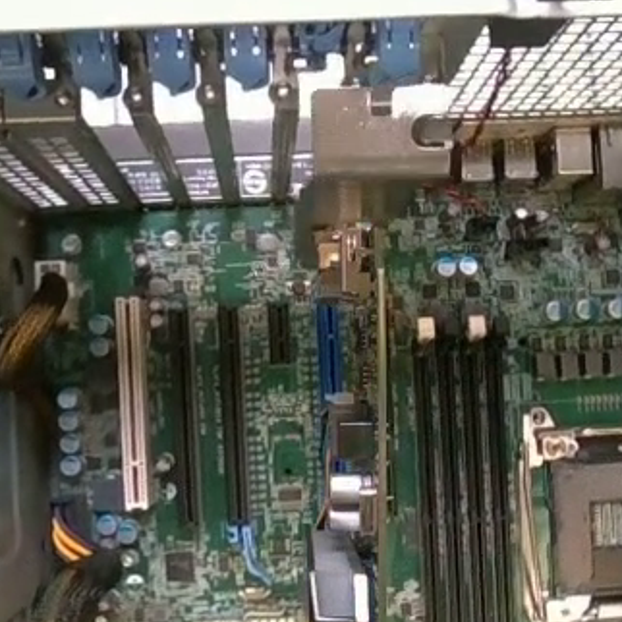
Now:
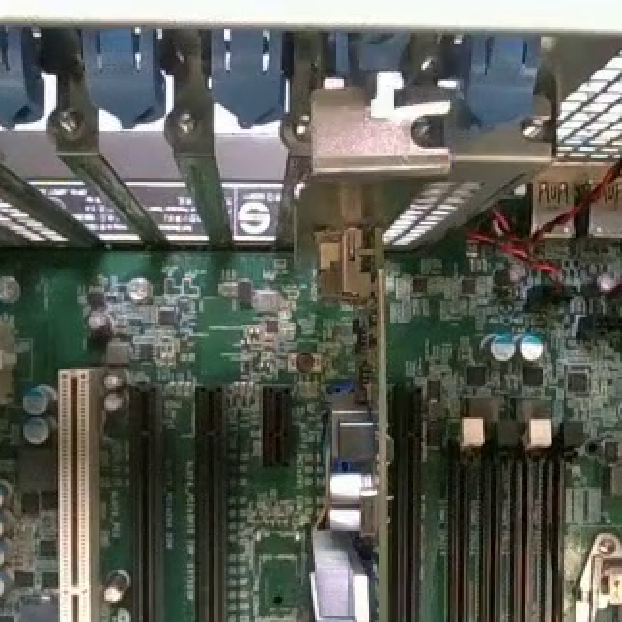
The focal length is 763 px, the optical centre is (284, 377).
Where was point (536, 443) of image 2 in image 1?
[474, 333]
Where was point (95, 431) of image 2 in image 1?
[143, 347]
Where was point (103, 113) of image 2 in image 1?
[158, 86]
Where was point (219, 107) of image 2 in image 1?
[229, 79]
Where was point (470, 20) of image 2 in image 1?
[365, 13]
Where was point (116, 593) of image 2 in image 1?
[165, 467]
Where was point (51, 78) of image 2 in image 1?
[125, 67]
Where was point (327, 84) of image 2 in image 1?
[296, 63]
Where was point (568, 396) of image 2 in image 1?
[501, 303]
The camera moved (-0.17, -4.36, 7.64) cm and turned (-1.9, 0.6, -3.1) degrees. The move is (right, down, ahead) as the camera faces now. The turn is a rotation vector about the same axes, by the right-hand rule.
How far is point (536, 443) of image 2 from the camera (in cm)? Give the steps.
In image 1: (474, 333)
Lens distortion: small
Without the rotation = (474, 333) rotated by (1.9, -0.6, 3.1) degrees = (469, 318)
Disparity in y = 318 - 443 = -125 px
Pixels from centre = 318 - 377 = -59 px
Depth = (focal length × move down - pixels from centre × move ahead) / disparity = (763 × (-4.36) - (-59) × 7.64) / (-125) = (-3326.68 - (-450.76)) / (-125) = -2875.92 / (-125) = 23.0 cm
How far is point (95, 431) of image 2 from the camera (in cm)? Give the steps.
In image 1: (143, 347)
Lens distortion: small
Without the rotation = (143, 347) rotated by (1.9, -0.6, 3.1) degrees = (137, 314)
Disparity in y = 314 - 431 = -117 px
Pixels from centre = 314 - 377 = -63 px
Depth = (focal length × move down - pixels from centre × move ahead) / disparity = (763 × (-4.36) - (-63) × 7.64) / (-117) = (-3326.68 - (-481.32)) / (-117) = -2845.36 / (-117) = 24.3 cm
